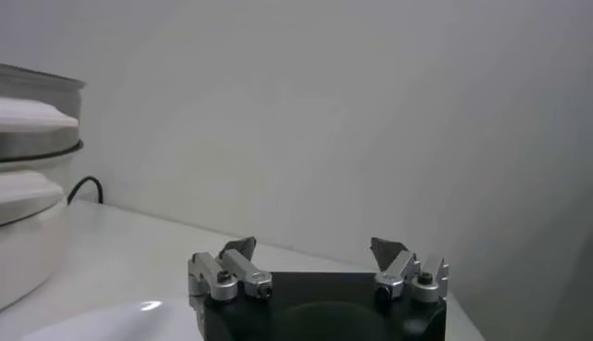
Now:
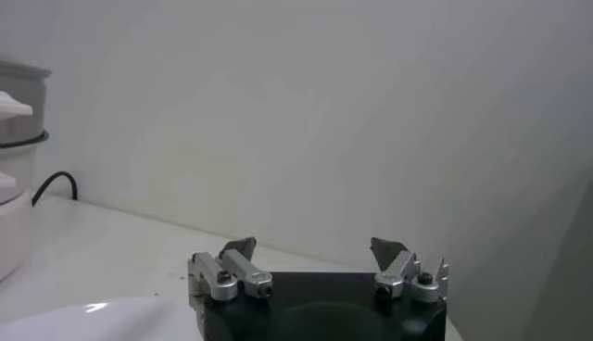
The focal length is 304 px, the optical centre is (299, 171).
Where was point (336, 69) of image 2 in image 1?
[350, 76]
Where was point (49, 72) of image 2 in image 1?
[83, 83]
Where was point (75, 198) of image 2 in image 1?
[101, 202]
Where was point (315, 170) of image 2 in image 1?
[329, 175]
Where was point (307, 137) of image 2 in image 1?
[321, 143]
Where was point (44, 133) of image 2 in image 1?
[79, 142]
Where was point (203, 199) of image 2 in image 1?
[221, 203]
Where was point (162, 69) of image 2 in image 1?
[182, 79]
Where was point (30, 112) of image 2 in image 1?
[76, 124]
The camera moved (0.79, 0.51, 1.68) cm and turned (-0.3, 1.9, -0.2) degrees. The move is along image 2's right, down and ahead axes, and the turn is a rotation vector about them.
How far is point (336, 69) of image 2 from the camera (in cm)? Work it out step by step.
Match in image 1: (350, 76)
Lens distortion: small
Corrected for the turn = (350, 76) rotated by (0.3, -1.9, 0.2) degrees = (340, 75)
Parallax in y = 75 - 69 = 6 px, too small to triangulate
Estimated depth ≈ 47.7 cm
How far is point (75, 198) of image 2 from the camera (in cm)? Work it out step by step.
Match in image 1: (101, 202)
Lens distortion: small
Corrected for the turn = (101, 202) rotated by (0.3, -1.9, 0.2) degrees = (86, 200)
Parallax in x = 86 - 75 = 11 px
Pixels from centre = 86 - 299 = -213 px
Depth = (focal length * move right - pixels from centre * move ahead) / parallax = (304 * 0.79 - (-213) * 1.68) / 11 = (240.16 - (-357.84)) / 11 = 598 / 11 = 54.4 cm
